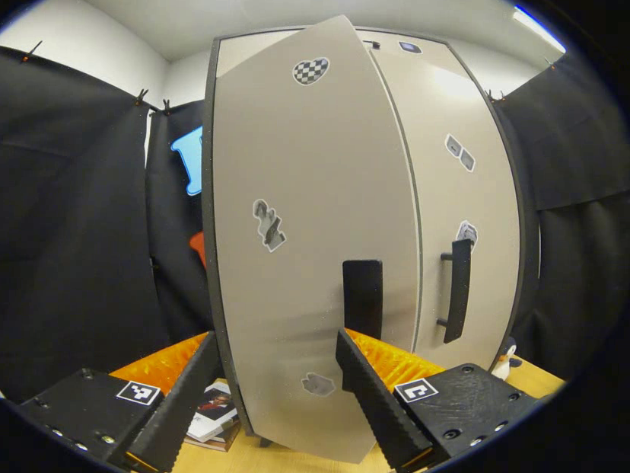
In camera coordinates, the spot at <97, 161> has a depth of 54.0 cm.
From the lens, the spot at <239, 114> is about 26.8 cm away.
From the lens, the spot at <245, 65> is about 25.4 cm away.
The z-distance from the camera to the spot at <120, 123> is 60.7 cm.
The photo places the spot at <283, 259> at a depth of 24.5 cm.
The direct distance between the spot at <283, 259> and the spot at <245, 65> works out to 30.1 cm.
